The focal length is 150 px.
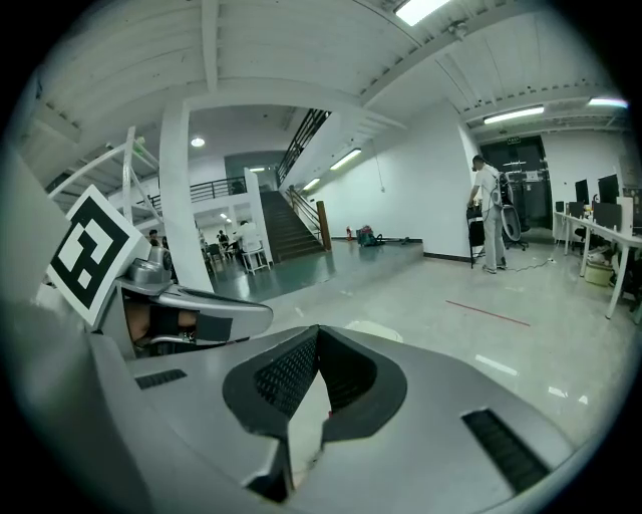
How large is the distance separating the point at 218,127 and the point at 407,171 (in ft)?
21.847

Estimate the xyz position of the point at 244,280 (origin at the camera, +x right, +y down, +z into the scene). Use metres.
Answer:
(-1.307, 0.433, 2.383)

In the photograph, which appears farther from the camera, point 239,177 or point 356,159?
point 239,177

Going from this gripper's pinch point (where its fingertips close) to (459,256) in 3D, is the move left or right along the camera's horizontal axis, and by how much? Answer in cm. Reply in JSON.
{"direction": "right", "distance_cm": 241.5}

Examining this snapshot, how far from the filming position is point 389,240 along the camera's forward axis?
11.306 feet

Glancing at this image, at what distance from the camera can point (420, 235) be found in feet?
8.911

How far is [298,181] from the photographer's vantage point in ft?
16.353

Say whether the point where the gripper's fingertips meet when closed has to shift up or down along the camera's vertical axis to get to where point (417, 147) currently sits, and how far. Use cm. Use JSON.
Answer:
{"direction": "up", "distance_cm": 208.5}

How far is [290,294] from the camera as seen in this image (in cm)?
163.1

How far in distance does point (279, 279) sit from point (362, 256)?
146.1 centimetres

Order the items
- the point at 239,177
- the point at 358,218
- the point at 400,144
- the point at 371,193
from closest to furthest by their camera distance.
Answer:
the point at 400,144, the point at 371,193, the point at 358,218, the point at 239,177

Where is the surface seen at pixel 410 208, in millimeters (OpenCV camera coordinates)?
(1826, -957, 2770)

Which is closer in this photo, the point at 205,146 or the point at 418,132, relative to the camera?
the point at 418,132

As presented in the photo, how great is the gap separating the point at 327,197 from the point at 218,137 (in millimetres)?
5056

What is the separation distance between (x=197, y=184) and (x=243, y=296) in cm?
639.5

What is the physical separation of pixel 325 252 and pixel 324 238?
42.9 cm

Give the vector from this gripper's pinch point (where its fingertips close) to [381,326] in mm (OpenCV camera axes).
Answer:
(330, 333, 633)

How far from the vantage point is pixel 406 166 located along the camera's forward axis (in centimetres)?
255.1

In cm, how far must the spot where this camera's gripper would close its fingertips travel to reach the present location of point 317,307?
173.6

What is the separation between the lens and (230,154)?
16.505ft

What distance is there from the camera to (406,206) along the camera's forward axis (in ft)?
9.287

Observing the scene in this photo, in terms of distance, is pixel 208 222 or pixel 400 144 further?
pixel 208 222

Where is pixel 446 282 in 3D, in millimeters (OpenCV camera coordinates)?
(1636, 360, 1632)

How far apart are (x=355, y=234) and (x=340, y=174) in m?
1.971

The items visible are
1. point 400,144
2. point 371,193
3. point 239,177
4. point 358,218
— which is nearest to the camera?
point 400,144

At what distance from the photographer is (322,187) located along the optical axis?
217.70 inches

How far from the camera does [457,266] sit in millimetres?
1946
